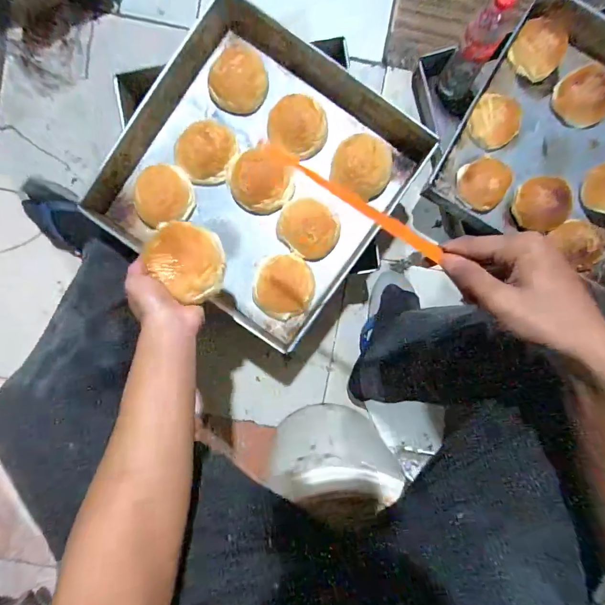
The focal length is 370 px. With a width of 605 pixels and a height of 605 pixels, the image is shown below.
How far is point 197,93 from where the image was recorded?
2.189ft

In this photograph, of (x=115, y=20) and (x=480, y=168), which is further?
(x=115, y=20)

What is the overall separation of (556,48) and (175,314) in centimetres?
82.6

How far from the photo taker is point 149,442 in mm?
344

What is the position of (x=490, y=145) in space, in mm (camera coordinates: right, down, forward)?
(360, -303, 718)

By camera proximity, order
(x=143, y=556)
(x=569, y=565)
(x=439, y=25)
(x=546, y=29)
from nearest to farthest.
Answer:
(x=143, y=556) → (x=569, y=565) → (x=546, y=29) → (x=439, y=25)

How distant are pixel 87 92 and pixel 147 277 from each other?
25.24 inches

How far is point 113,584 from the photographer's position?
0.908 feet

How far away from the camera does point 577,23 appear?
765 mm

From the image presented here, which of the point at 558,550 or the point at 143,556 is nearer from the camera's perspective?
the point at 143,556

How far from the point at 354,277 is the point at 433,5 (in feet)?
1.86

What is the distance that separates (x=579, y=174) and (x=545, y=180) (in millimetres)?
147

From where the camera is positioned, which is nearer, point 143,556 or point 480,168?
point 143,556

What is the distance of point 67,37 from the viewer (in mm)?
802

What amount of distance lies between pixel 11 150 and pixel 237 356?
66.3 cm

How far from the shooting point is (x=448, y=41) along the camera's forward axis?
0.76 meters

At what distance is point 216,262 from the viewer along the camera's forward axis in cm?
44.3

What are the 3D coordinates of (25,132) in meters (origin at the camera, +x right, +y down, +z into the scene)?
(-0.598, -0.366, 0.806)

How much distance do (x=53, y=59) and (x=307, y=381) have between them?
0.89m

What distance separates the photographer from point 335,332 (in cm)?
82.2

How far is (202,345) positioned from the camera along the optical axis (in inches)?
32.96

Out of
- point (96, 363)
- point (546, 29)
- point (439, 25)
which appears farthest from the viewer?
point (439, 25)

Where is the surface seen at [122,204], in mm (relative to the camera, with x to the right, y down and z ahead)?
(-317, -173, 657)
